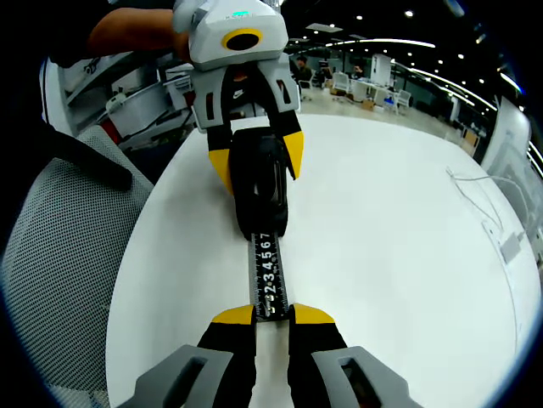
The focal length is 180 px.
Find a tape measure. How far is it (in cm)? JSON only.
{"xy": [270, 301], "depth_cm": 11.6}
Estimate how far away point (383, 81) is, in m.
2.94
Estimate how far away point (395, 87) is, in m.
2.92
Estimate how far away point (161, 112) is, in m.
0.88
